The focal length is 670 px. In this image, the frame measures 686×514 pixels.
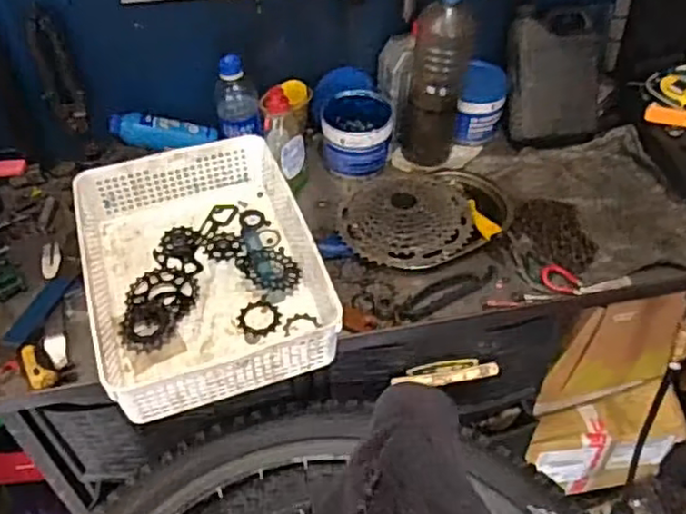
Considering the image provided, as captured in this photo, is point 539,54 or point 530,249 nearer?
point 530,249

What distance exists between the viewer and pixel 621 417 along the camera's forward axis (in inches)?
46.25

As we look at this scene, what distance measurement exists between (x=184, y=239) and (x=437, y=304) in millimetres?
327

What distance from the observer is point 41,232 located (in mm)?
891

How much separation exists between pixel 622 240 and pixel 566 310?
123mm

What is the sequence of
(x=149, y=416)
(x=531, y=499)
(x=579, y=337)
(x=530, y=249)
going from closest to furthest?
1. (x=149, y=416)
2. (x=531, y=499)
3. (x=530, y=249)
4. (x=579, y=337)

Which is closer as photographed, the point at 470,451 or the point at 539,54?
the point at 470,451

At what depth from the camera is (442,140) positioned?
966mm

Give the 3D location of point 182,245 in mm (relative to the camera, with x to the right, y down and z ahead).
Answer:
(-203, -14, 836)

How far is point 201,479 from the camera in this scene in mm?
810

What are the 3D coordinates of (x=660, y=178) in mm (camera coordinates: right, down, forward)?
(451, -112, 954)

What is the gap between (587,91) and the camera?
981 mm

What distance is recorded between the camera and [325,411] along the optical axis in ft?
2.791

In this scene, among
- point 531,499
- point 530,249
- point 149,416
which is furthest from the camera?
point 530,249

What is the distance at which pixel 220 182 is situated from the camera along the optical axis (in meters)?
0.891

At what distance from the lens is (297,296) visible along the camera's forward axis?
78.5 centimetres

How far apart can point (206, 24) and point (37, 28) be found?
21.4 centimetres

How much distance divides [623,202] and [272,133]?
19.28 inches

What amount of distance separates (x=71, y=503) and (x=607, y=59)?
1.010m

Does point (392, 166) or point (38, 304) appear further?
point (392, 166)

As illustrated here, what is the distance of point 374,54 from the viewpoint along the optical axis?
962 mm

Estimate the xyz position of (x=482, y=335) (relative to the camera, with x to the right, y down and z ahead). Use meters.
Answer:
(0.179, 0.101, 0.861)

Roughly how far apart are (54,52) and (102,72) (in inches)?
2.61
